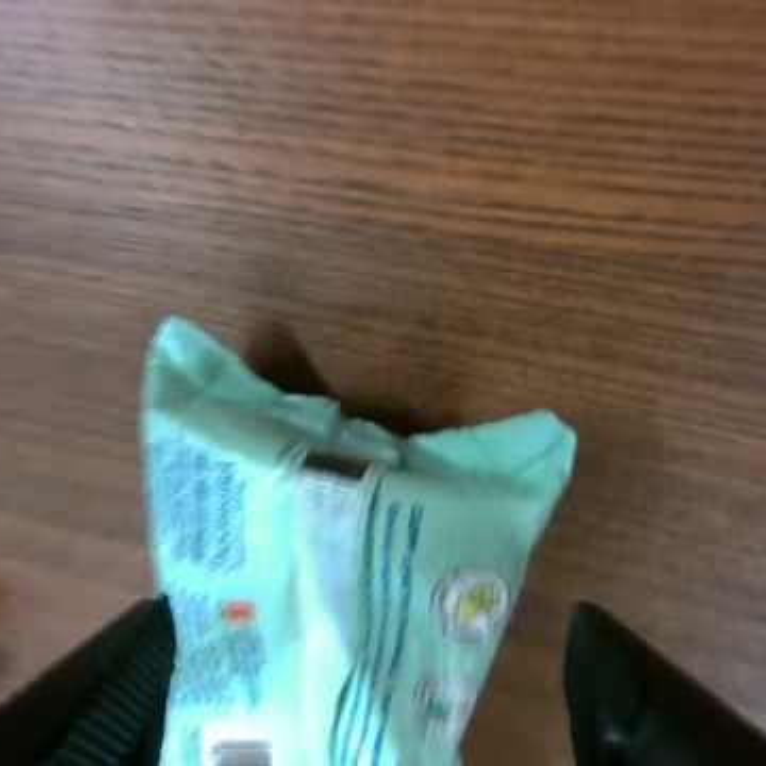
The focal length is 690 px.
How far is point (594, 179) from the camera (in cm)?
12.5
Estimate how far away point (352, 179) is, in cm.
13.4
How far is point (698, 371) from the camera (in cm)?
12.8
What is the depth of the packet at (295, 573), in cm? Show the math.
Physical span ≈ 6.1 cm
Endpoints: (152, 537), (504, 626)
Span in the image = √((504 − 152)² + (626 − 537)²) = 363 px
Depth = focal length × physical span / span in the image = 690 × 6.1 / 363 = 11.6 cm
